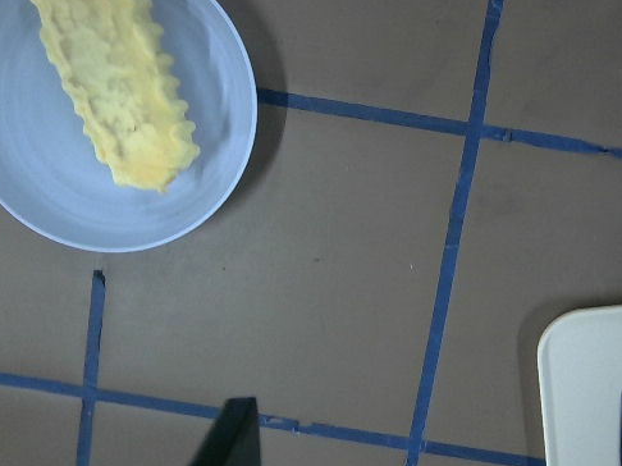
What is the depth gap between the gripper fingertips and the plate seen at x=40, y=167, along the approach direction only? 25.9 centimeters
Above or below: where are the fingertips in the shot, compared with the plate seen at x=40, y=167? Below
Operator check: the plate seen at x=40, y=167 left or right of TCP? Left
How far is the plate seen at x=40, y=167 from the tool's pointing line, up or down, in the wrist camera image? Up 4.7 centimeters
